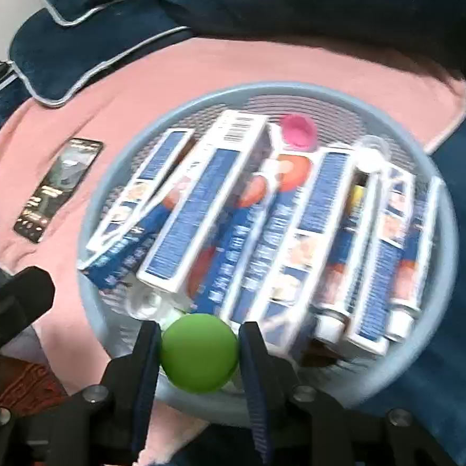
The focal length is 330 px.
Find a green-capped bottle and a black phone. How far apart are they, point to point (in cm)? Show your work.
Green-capped bottle: pixel (197, 352), depth ≈ 11.2 cm
Black phone: pixel (56, 188), depth ≈ 37.3 cm
Gap in the image plane ≈ 20.8 cm
Depth gap = 37.3 - 11.2 = 26.1 cm
Distance = sqrt(gap in the image plane^2 + depth gap^2) = sqrt(20.8^2 + 26.1^2) = 33.4 cm
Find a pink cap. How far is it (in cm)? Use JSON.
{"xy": [297, 130], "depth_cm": 22.3}
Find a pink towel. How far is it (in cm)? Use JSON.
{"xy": [146, 73], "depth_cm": 44.3}
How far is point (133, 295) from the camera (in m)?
0.226
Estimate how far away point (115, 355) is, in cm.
17.5
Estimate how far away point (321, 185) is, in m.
0.161
